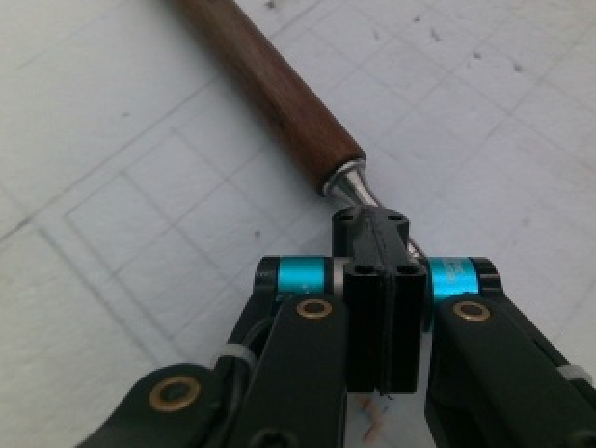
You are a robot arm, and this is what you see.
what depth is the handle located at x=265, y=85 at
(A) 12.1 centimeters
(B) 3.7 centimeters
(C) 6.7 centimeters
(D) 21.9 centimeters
A
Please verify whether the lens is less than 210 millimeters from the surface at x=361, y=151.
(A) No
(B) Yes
B
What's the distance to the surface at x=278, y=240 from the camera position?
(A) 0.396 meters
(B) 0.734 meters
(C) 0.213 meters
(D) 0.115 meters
D
